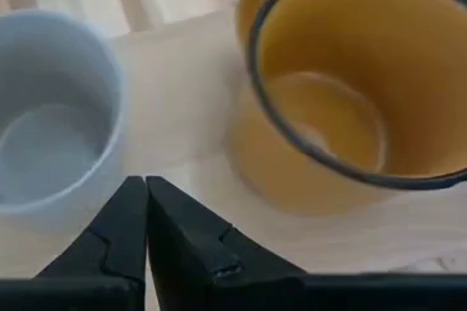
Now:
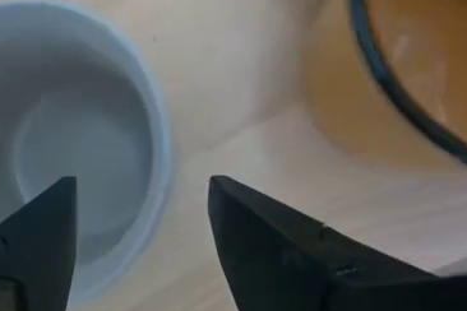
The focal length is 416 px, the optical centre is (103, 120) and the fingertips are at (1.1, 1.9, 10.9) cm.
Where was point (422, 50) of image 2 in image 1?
[314, 133]
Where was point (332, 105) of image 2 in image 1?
[245, 149]
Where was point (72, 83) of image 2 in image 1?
[57, 101]
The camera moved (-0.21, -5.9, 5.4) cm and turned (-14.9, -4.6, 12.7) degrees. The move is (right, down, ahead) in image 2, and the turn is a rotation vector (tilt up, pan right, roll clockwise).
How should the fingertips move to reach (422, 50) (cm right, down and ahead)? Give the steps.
In image 1: (314, 133)
Lens distortion: small
Corrected for the turn = (314, 133) rotated by (14.9, 4.6, -12.7) degrees = (353, -34)
Disparity in y = -34 − 50 = -84 px
Pixels from centre = -34 − 120 = -154 px
Depth = (focal length × move down − pixels from centre × move ahead) / disparity = (416 × (-5.9) − (-154) × 5.4) / (-84) = (-2454.4 − (-831.6)) / (-84) = -1622.8 / (-84) = 19.3 cm
Right of the camera ≈ 15.0 cm
Down from the camera ≈ -3.3 cm
From the fingertips = (right, down, depth) − fingertips = (15.0, -3.3, 19.3) − (1.1, 1.9, 10.9) = (13.9, -5.2, 8.4) cm
Between the fingers? no
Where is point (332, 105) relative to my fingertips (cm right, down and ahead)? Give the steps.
In image 1: (245, 149)
Lens distortion: small
Corrected for the turn = (245, 149) rotated by (14.9, 4.6, -12.7) degrees = (278, 2)
Disparity in y = 2 − 105 = -103 px
Pixels from centre = 2 − 120 = -118 px
Depth = (focal length × move down − pixels from centre × move ahead) / disparity = (416 × (-5.9) − (-118) × 5.4) / (-103) = (-2454.4 − (-637.2)) / (-103) = -1817.2 / (-103) = 17.6 cm
Right of the camera = (x − centre x) × depth / focal length = (332 − 103) × 17.6 / 416 = 9.7 cm
Down from the camera = (y − centre y) × depth / focal length = (105 − 120) × 17.6 / 416 = -0.6 cm
From the fingertips = (right, down, depth) − fingertips = (9.7, -0.6, 17.6) − (1.1, 1.9, 10.9) = (8.6, -2.5, 6.7) cm
Between the fingers? no
